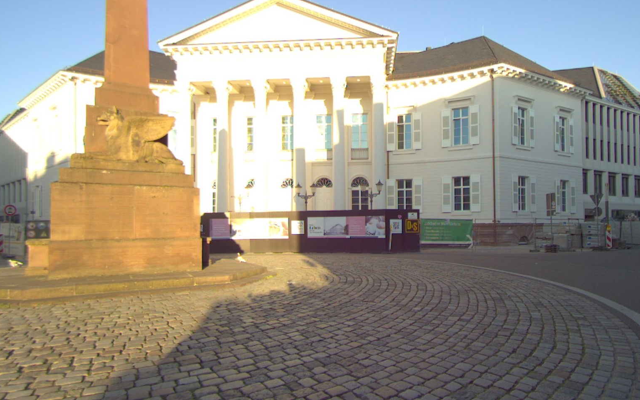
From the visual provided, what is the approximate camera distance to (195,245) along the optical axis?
9553mm

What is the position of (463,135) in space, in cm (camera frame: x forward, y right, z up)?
(3235, 1135, 489)

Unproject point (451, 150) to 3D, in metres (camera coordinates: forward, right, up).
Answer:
(32.42, 10.44, 3.75)

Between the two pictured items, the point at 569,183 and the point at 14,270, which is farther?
the point at 569,183

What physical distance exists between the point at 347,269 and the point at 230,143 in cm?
2650

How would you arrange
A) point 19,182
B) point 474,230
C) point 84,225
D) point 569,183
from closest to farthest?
point 84,225 → point 474,230 → point 569,183 → point 19,182

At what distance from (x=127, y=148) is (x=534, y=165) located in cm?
3200

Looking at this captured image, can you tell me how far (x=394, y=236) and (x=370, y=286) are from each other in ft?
53.3

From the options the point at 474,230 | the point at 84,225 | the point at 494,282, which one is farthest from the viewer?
the point at 474,230

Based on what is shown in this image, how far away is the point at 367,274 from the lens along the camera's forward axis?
33.8 feet

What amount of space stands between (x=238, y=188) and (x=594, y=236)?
88.8 feet

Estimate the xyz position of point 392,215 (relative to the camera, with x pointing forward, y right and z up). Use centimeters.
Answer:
(2442, 434, -89)

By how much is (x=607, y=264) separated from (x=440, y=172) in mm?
18721

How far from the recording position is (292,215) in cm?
2617

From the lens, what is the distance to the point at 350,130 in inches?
1365

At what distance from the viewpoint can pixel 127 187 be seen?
895 centimetres

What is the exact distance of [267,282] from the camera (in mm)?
8606

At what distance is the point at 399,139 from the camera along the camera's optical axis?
1522 inches

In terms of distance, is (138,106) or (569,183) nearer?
(138,106)

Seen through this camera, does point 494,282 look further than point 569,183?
No

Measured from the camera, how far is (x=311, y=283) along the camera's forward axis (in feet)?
28.6

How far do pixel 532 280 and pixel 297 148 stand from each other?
23.1 metres

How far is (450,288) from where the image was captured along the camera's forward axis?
8399 millimetres
